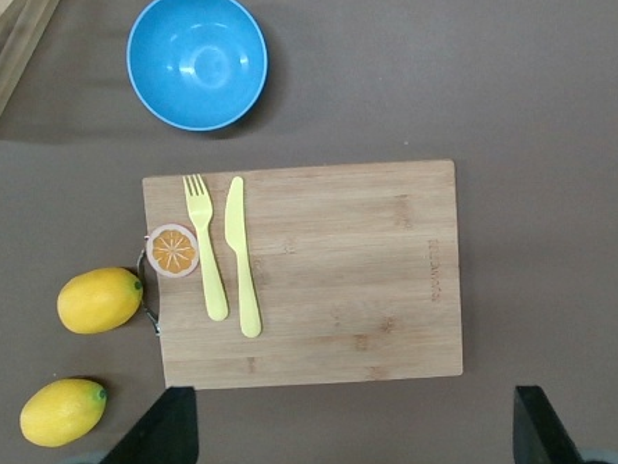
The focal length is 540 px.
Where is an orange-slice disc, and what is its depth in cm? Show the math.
Pixel: (171, 245)
Endpoints: (172, 224), (172, 277)
Apparent size = 277 - 224 = 53 px
Real size ≈ 5.7 cm
Depth = focal length * real size / apparent size = 540 * 5.7 / 53 = 58.1 cm
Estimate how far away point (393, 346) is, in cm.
58.6
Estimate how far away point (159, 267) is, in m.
0.57
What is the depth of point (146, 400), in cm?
60.6
